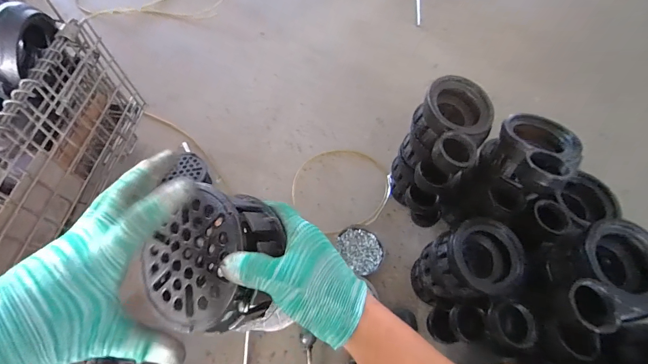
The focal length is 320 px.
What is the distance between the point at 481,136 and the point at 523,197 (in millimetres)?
140

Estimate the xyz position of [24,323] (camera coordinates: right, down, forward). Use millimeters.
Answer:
(-197, 93, 210)

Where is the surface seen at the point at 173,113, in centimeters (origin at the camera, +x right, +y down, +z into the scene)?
(-50.9, -23.2, 108.0)

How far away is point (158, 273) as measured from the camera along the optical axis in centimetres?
32.2

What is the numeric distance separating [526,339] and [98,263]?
650mm

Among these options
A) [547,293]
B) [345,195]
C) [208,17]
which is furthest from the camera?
[208,17]

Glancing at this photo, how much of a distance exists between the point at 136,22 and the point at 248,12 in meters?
0.41

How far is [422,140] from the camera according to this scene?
27.13 inches

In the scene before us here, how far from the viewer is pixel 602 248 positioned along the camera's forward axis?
61.8cm

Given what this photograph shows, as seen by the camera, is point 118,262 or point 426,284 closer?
point 118,262

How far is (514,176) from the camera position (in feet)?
2.04

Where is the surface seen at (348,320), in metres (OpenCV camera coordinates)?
(0.020, 0.113, 0.259)

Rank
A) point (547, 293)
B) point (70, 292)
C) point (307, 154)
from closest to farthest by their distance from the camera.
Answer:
1. point (70, 292)
2. point (547, 293)
3. point (307, 154)

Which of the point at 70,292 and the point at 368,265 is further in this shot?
the point at 368,265

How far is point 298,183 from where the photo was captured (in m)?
0.92

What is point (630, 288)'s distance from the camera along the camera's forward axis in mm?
540

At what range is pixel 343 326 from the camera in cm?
25.9

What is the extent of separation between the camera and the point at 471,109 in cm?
66.1

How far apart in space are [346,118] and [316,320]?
89.5 centimetres

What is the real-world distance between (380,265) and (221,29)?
1.04 meters

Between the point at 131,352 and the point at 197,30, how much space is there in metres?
1.25

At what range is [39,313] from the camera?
0.21m

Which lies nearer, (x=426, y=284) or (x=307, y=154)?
(x=426, y=284)
